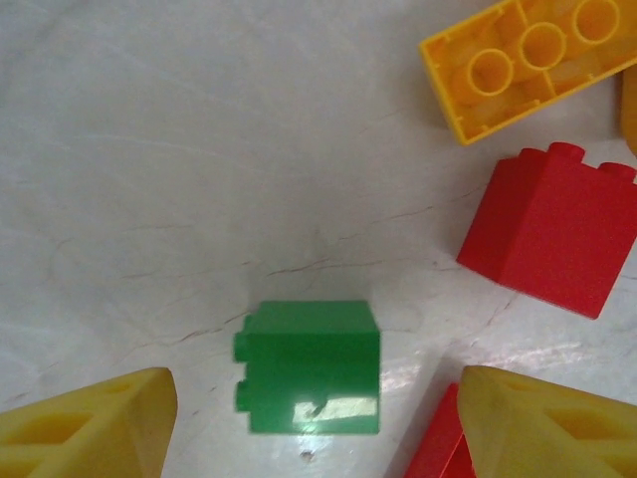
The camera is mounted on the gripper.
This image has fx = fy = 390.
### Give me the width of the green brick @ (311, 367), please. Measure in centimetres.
3.8cm wide.

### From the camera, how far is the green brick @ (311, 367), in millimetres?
Somewhere near 110mm.

